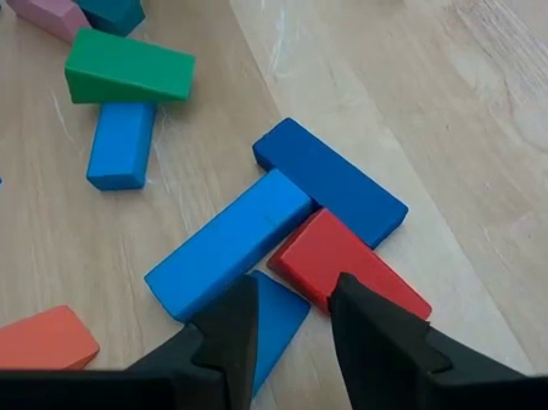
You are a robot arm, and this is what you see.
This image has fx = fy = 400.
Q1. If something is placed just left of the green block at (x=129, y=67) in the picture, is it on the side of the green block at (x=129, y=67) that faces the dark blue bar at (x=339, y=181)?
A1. no

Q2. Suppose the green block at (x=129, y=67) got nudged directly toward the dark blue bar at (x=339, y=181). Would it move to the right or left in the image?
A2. right

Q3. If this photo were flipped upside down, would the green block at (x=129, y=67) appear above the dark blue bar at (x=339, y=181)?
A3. no

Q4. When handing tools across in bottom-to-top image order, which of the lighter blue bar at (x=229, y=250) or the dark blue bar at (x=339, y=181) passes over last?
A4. the dark blue bar

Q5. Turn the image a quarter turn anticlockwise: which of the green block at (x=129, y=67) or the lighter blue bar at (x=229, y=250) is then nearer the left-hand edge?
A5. the green block

